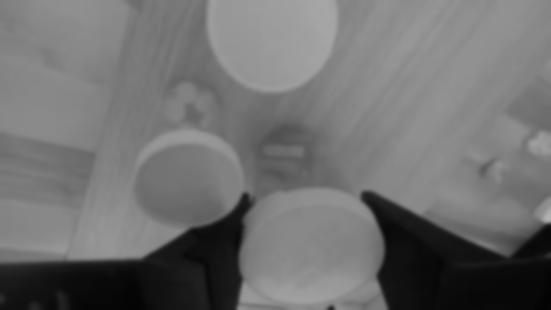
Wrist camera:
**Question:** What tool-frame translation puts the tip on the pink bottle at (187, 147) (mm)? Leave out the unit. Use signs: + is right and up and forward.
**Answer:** -30, 37, -39

